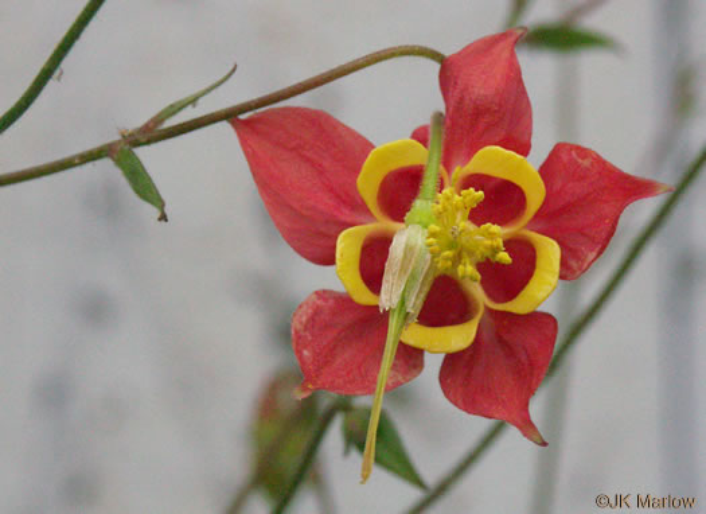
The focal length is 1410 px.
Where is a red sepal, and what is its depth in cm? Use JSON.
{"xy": [307, 175], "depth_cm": 14.7}
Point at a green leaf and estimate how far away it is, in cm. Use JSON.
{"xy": [182, 104], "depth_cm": 14.0}
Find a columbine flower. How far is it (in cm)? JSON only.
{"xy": [463, 240], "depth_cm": 14.9}
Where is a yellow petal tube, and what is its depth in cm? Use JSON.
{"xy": [511, 174], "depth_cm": 14.3}
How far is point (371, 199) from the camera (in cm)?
14.7
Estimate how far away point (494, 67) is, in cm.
14.3
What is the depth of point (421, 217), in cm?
14.4
